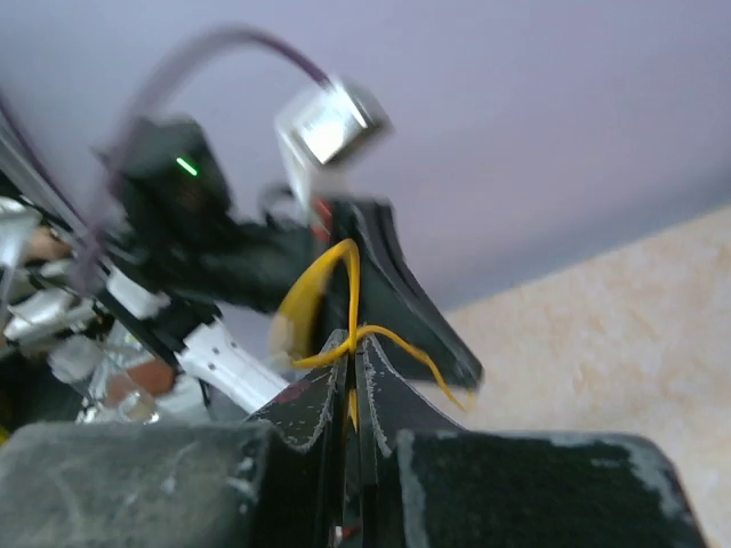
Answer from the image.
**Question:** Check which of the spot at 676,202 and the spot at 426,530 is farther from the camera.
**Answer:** spot at 676,202

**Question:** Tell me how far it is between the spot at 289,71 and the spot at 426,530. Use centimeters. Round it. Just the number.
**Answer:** 60

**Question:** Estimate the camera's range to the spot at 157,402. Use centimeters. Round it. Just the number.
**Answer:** 83

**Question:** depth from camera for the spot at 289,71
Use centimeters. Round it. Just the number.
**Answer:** 56

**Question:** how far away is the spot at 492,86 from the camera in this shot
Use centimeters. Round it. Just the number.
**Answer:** 61

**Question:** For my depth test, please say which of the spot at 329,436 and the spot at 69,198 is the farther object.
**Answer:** spot at 69,198

